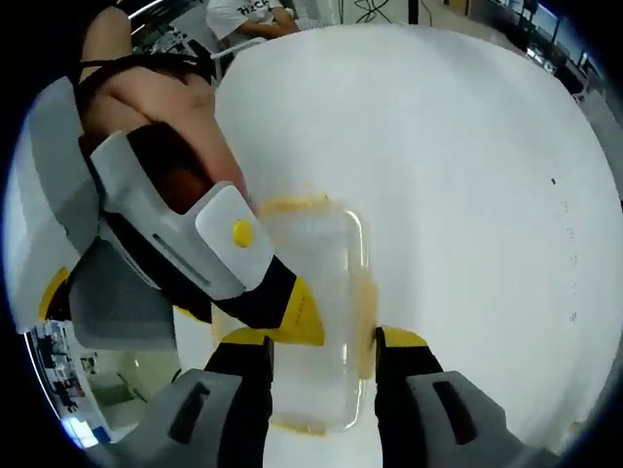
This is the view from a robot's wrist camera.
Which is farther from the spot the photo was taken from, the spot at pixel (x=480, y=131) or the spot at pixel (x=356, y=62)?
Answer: The spot at pixel (x=356, y=62)
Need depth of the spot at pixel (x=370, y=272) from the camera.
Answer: 18.8 cm
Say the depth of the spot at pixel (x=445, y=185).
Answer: 18.7 cm
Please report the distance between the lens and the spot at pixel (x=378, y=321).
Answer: 17.6 cm
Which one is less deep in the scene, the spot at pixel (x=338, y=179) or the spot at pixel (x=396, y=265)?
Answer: The spot at pixel (x=396, y=265)
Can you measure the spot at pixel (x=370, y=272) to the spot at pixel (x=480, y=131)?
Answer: 24.6 cm
